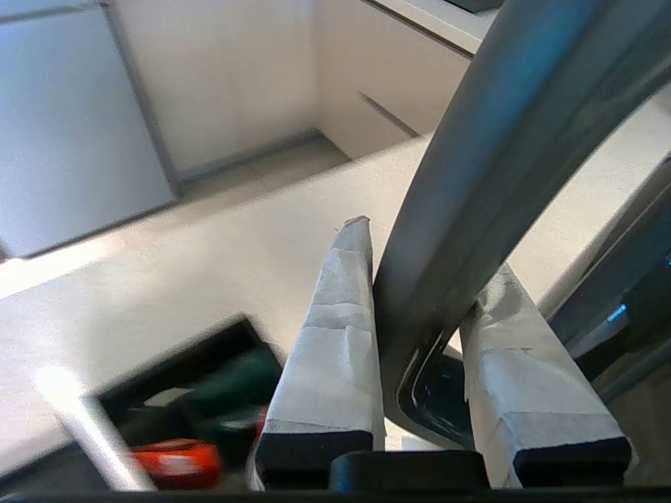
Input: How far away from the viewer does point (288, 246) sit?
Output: 63.9 centimetres
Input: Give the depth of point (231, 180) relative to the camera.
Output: 214.1 centimetres
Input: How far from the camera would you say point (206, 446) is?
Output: 37.7 centimetres
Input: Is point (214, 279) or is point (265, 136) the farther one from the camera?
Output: point (265, 136)
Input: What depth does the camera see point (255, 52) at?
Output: 185.7 centimetres
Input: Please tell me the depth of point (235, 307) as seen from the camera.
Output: 56.7 centimetres
